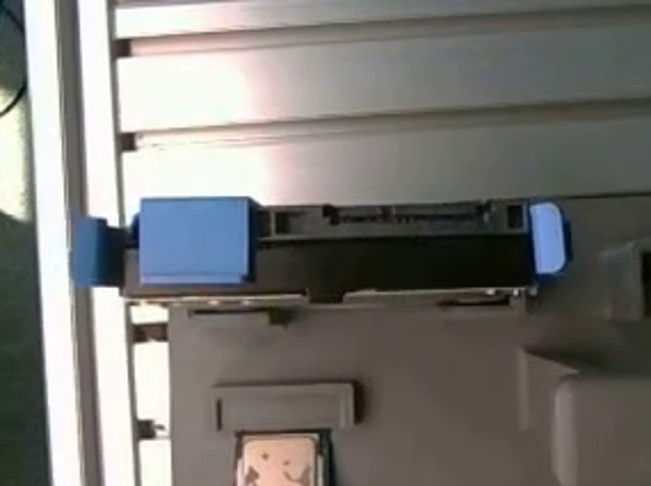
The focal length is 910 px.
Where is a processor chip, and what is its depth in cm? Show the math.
Pixel: (282, 466)
Endpoints: (236, 476), (323, 476)
Size in the image = 323 - 236 = 87 px
Actual size ~ 3.4 cm
Distance = focal length * actual size / size in the image = 910 * 3.4 / 87 = 35.6 cm
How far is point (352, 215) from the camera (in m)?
0.222
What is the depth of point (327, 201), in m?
0.377
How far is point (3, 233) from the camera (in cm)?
121.5
